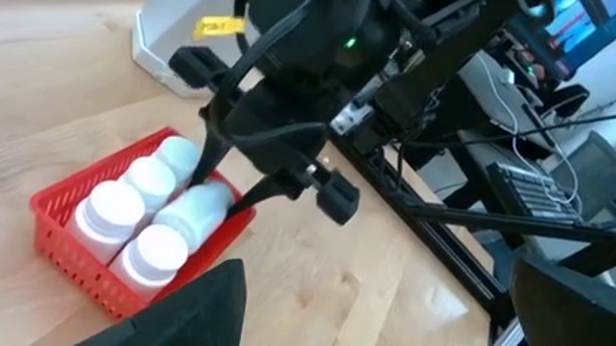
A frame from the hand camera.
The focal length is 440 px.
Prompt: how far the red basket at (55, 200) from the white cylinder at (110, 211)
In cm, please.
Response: around 3.7 centimeters

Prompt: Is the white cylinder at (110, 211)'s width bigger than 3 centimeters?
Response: yes

